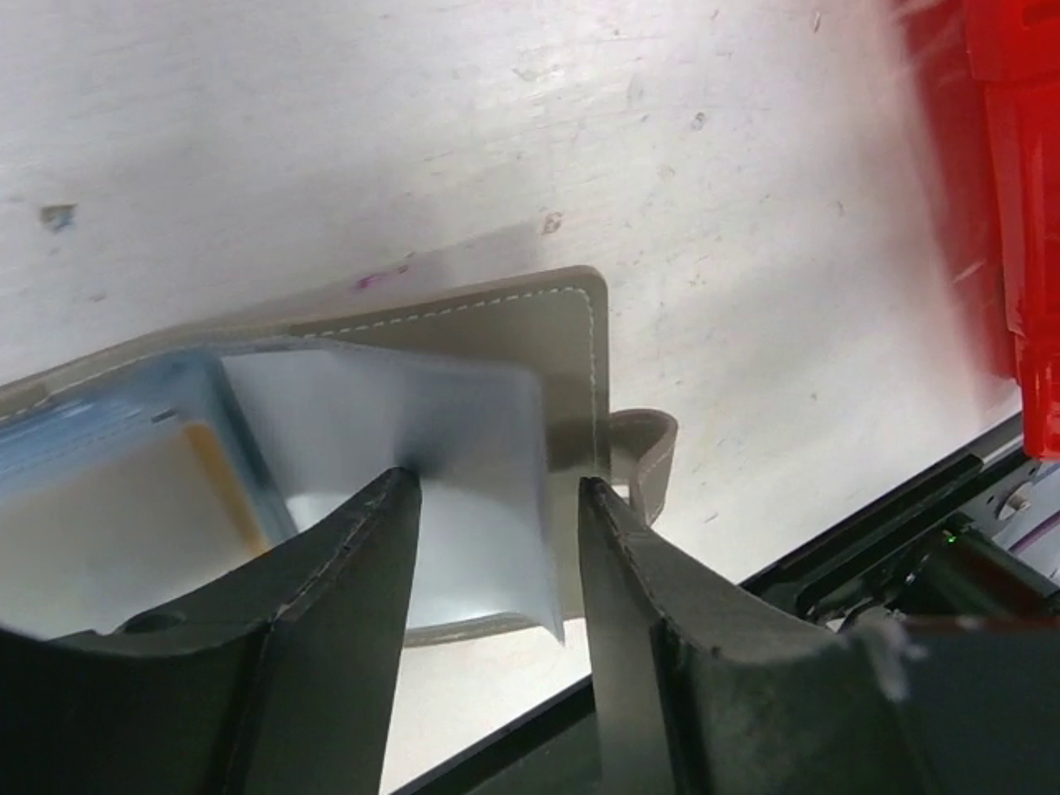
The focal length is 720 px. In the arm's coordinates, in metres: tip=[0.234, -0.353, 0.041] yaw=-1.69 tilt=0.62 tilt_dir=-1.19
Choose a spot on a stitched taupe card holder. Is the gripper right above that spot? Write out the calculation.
Stitched taupe card holder: at (525, 322)
Going straight down, the gripper lands at: (492, 485)
Error right in the image ≈ 0.009 m
Error up in the image ≈ 0.035 m
Image right, in the arm's axes = (cos(yaw), sin(yaw)) = (cos(-1.69), sin(-1.69)) = (-0.119, -0.993)
Image up, in the arm's axes = (-sin(yaw), cos(yaw)) = (0.993, -0.119)
Move = error right × image right + error up × image up = 0.009 × (-0.119, -0.993) + 0.035 × (0.993, -0.119) = (0.034, -0.013) m
Goal = tip + move = (0.234, -0.353) + (0.034, -0.013) = (0.268, -0.366) m
Length of the move = √(0.034² + (-0.013)²) = 0.036 m
Lined up (within 0.02 m)? 0.036 ≥ 0.02, so no
